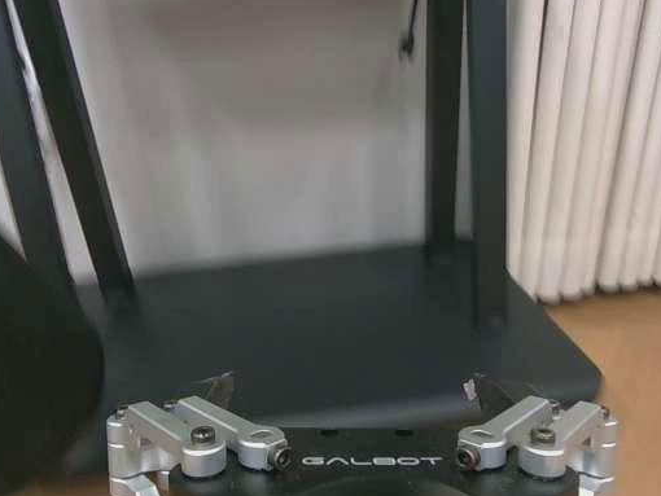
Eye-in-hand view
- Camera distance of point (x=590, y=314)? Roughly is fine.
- Somewhere near 826mm.
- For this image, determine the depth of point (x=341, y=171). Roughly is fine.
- Point (x=341, y=171) sits about 892mm away.
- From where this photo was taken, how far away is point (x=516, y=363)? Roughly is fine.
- I'd say 593mm.
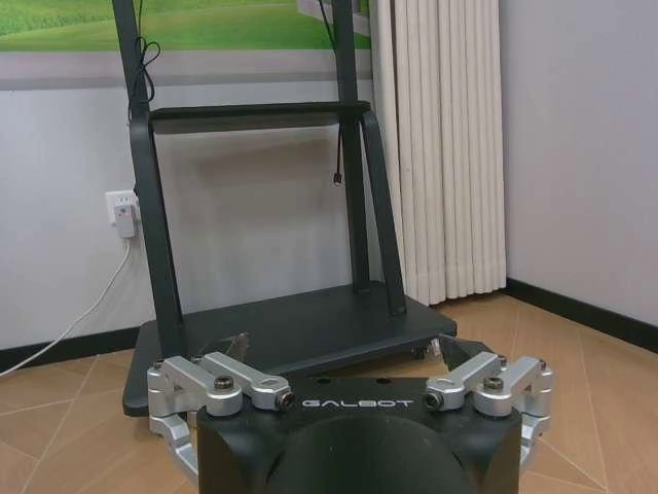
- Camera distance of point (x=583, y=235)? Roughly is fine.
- Somewhere near 1031mm.
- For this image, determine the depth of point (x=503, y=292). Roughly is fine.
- Point (x=503, y=292) sits about 1329mm away.
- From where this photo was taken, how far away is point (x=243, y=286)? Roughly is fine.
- I'd say 1202mm.
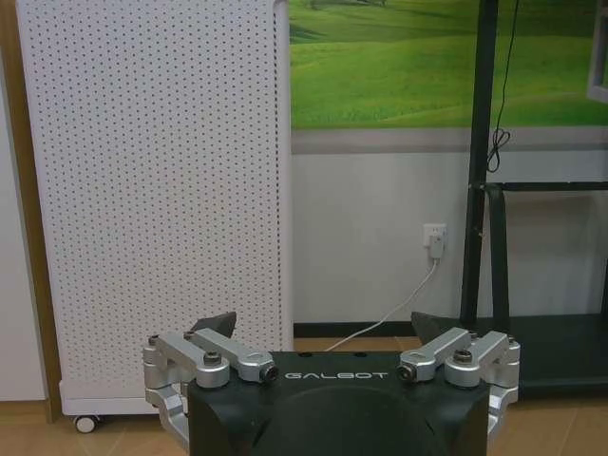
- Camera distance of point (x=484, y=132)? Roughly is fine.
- Somewhere near 1198mm.
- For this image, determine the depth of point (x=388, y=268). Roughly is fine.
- Point (x=388, y=268) sits about 1410mm away.
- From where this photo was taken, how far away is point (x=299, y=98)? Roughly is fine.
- I'd say 1303mm.
